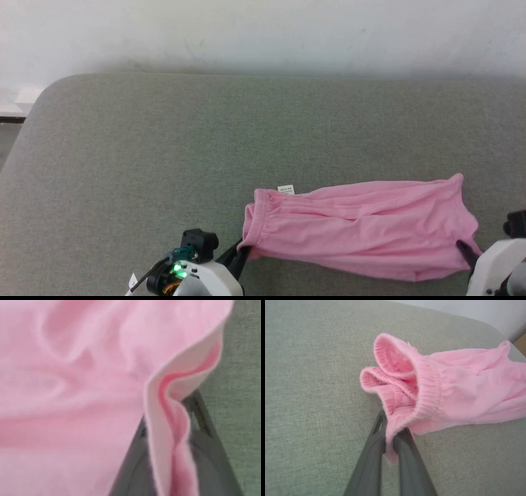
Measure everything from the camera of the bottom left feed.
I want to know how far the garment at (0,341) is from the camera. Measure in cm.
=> It's 13.5 cm away.
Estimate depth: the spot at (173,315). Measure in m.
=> Its depth is about 0.112 m.
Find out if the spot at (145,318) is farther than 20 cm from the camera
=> Nope
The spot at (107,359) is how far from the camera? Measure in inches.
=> Depth: 4.7 in.
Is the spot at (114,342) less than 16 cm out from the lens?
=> Yep
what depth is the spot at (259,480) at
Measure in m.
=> The depth is 0.124 m.
